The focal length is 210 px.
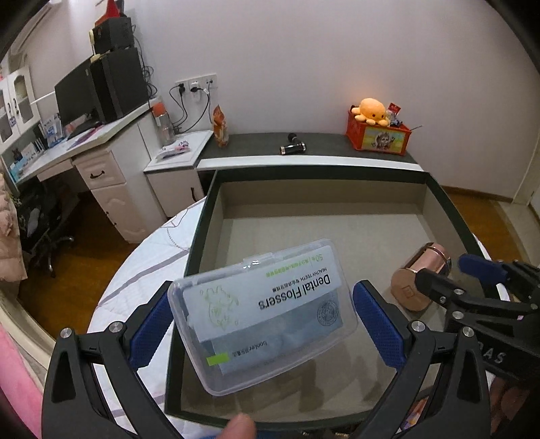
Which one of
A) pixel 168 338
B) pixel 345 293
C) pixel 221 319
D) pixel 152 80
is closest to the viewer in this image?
pixel 221 319

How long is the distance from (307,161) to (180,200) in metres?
0.69

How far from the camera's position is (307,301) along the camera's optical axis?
0.311ft

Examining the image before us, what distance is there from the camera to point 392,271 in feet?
0.60

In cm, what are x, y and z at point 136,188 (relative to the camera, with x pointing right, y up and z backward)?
(-63.3, 16.7, -87.8)

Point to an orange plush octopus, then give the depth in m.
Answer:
[372, 110], 0.809 m

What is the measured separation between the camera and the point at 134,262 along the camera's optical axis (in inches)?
8.37

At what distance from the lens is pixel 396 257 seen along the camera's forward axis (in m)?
0.19

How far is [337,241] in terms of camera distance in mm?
216

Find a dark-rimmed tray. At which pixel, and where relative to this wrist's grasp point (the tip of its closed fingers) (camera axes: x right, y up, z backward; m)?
(317, 169), offset (0.059, 0.094, -0.093)

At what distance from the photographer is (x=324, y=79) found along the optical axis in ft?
2.91

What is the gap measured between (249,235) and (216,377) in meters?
0.17

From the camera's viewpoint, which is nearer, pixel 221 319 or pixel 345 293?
pixel 221 319

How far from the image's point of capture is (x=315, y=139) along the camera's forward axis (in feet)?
3.46

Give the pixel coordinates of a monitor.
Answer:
[78, 91]

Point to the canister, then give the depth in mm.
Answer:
(408, 290), 143 mm

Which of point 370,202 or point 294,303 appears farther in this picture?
point 370,202

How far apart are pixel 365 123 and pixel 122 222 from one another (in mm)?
1404

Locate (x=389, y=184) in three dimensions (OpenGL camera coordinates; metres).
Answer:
(0.157, 0.048, -0.227)

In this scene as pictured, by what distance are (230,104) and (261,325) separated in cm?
119.2

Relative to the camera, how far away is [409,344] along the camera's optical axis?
0.179 ft
